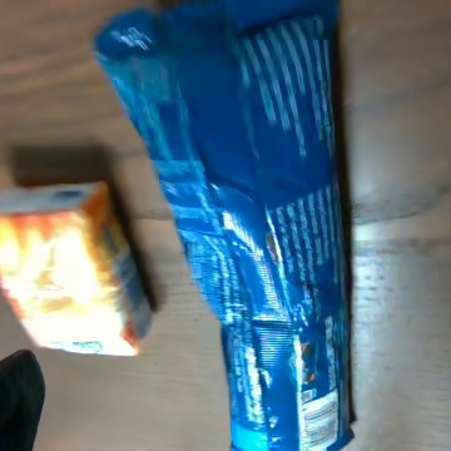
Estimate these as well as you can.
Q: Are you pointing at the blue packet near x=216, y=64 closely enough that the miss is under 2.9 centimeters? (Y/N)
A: N
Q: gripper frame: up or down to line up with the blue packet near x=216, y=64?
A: The gripper should go up.
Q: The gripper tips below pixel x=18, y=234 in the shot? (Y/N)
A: Y.
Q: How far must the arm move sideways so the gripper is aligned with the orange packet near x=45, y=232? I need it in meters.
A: It's 0.069 meters left.
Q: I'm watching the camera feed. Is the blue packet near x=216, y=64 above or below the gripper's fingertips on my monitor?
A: The blue packet near x=216, y=64 appears above the gripper's fingertips in the picture.
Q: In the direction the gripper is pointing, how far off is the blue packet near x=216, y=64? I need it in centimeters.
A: Around 3.1 centimeters forward.
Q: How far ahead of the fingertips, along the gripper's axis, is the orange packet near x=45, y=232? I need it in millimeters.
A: 60 millimeters along the approach axis.
